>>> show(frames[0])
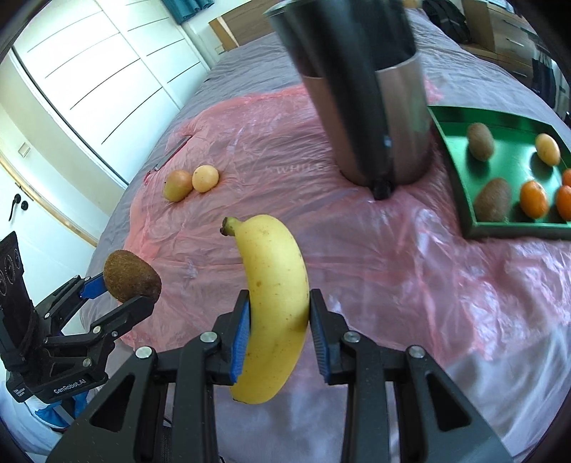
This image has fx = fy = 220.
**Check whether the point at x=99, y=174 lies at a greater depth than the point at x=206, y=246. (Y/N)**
Y

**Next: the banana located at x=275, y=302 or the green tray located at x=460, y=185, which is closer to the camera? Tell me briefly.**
The banana, it seems.

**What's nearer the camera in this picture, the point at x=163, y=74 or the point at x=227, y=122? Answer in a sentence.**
The point at x=227, y=122 is closest.

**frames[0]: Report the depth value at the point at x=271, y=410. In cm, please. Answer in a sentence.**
It's about 15.4 cm away.

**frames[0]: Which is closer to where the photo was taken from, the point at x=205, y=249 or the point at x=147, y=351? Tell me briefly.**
The point at x=147, y=351.

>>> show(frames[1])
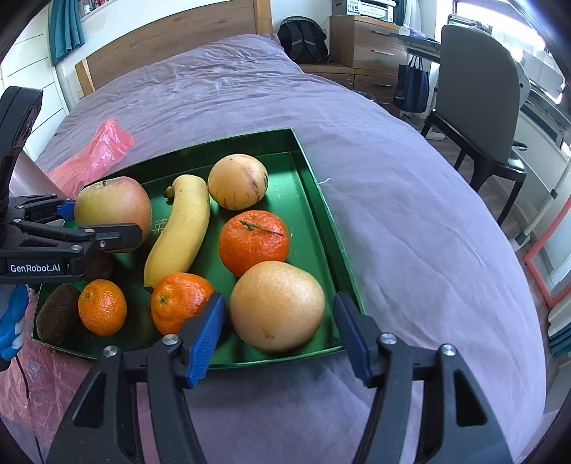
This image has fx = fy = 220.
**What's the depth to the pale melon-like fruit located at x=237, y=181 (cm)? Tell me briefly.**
16.7 cm or so.

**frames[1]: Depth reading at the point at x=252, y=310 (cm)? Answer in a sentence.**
It's about 10.0 cm away.

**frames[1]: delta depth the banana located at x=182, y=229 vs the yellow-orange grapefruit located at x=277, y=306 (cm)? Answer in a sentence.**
The banana located at x=182, y=229 is 5.2 cm farther back.

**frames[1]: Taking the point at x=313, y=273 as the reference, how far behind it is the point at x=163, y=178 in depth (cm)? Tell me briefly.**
8.6 cm behind.

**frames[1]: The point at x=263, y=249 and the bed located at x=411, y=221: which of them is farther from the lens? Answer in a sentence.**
The bed located at x=411, y=221 is the farther one.

